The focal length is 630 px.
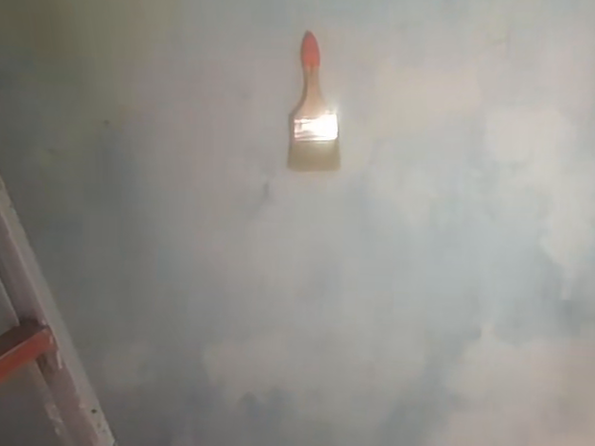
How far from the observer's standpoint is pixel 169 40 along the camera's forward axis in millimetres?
1059

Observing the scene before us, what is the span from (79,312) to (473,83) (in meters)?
0.73

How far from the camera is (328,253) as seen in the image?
3.461ft

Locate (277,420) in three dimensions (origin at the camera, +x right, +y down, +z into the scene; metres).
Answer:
(-0.035, 0.353, 1.122)

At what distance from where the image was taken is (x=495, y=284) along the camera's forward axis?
3.400 feet

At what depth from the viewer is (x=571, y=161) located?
1.01 m

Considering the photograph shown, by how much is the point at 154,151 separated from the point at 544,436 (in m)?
0.81

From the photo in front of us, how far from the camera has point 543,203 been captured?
1017mm

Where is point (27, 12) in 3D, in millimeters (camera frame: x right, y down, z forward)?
(-412, -320, 967)

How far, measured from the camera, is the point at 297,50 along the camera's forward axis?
39.13 inches

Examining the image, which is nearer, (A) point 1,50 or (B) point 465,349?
(A) point 1,50

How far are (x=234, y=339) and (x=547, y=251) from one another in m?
0.55

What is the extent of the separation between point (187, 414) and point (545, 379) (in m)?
0.62

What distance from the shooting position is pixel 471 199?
3.333ft

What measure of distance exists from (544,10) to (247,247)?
60.6 cm

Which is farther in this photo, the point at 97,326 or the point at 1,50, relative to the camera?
the point at 97,326

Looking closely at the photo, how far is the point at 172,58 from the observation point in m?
1.06

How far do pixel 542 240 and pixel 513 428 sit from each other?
0.33 metres

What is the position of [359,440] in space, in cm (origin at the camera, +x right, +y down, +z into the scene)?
(10.9, 38.4, 110.7)

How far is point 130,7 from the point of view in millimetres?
1061
